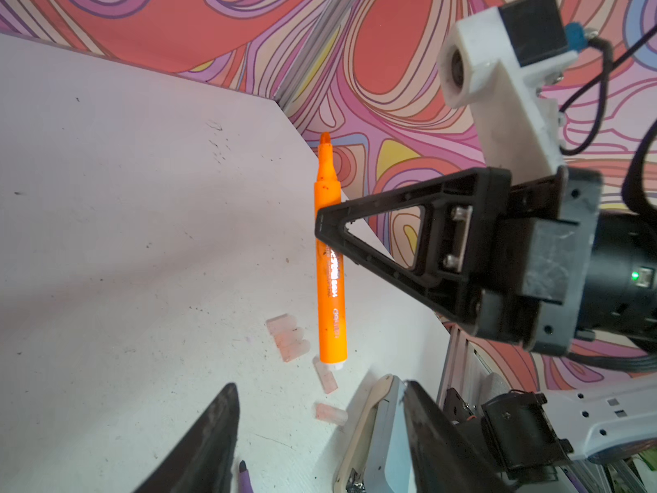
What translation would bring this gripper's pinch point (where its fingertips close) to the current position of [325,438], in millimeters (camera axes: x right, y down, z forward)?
(-1, 147, 211)

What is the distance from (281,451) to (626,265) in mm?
288

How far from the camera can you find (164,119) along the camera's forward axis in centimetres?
41.1

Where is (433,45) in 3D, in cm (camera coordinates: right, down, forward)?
(22.1, -40.0, 58.4)

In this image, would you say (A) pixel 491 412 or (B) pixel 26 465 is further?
(A) pixel 491 412

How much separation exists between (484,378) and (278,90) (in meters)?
0.85

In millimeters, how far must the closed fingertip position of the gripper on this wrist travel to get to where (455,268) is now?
80

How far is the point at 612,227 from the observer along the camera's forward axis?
0.413 feet

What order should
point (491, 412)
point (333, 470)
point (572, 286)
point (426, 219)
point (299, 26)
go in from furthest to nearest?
point (299, 26), point (491, 412), point (333, 470), point (426, 219), point (572, 286)

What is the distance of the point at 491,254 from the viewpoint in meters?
0.12

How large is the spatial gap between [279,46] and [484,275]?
72.0cm

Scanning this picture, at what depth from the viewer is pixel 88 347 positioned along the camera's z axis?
0.21 m

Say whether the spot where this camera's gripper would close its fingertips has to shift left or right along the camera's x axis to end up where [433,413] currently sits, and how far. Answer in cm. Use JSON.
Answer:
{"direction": "right", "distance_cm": 3.3}

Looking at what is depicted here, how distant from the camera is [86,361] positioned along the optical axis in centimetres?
21.0

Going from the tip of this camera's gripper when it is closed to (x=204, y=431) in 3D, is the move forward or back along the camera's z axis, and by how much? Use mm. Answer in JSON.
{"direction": "back", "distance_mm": 25}

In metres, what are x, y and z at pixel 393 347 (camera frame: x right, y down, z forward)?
(0.110, 0.161, 0.478)

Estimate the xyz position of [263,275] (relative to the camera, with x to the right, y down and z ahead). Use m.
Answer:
(-0.088, 0.037, 0.373)

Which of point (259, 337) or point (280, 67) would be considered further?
point (280, 67)

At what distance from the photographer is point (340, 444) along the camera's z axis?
0.31 metres

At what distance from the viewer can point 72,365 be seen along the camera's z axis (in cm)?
20.3

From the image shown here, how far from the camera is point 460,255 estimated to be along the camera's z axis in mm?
126

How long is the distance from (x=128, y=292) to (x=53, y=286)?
0.167 ft

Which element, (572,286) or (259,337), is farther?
(259,337)

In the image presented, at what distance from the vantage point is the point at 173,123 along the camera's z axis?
1.372 ft

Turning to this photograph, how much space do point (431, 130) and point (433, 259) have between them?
22.61 inches

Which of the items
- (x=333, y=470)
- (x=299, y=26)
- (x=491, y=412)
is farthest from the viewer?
(x=299, y=26)

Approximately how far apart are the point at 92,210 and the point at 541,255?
14.16 inches
